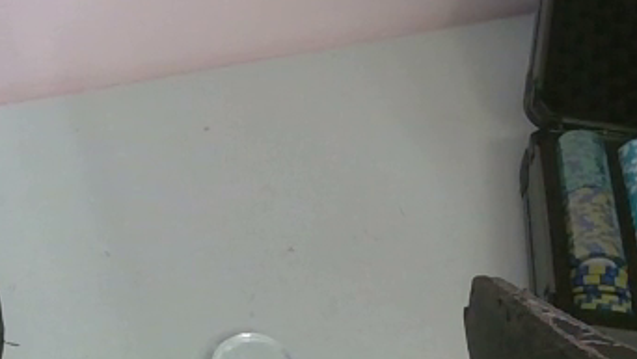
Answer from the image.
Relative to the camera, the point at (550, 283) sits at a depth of 22.9 in.
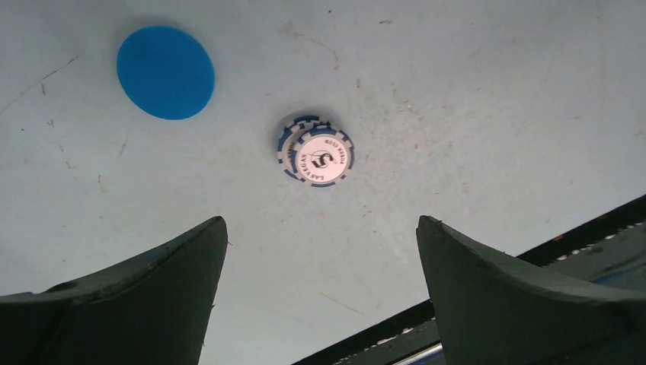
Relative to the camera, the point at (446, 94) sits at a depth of 8.4 in.
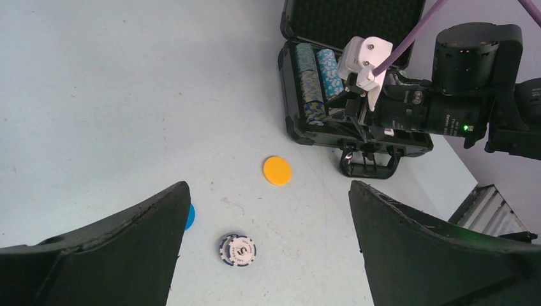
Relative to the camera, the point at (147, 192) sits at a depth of 14.2 in.
